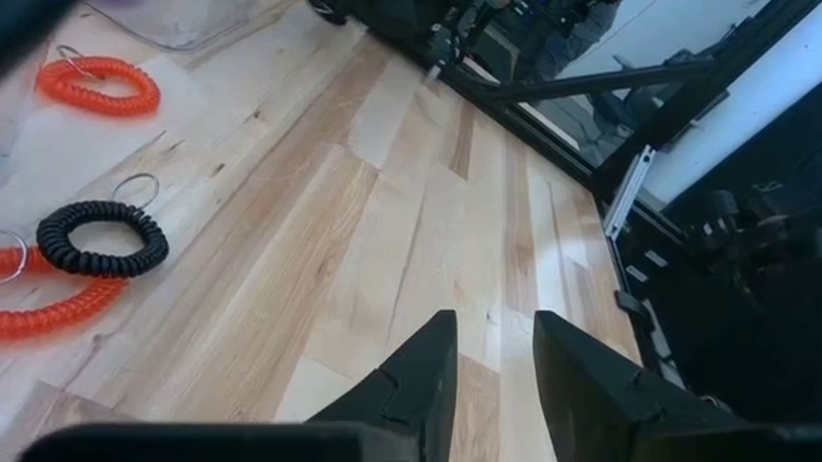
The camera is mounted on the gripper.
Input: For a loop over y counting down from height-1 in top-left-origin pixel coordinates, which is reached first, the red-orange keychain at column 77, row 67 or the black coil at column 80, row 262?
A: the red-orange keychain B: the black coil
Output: B
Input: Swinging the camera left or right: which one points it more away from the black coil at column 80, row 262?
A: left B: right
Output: B
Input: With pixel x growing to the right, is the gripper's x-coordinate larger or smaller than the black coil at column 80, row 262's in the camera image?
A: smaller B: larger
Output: B
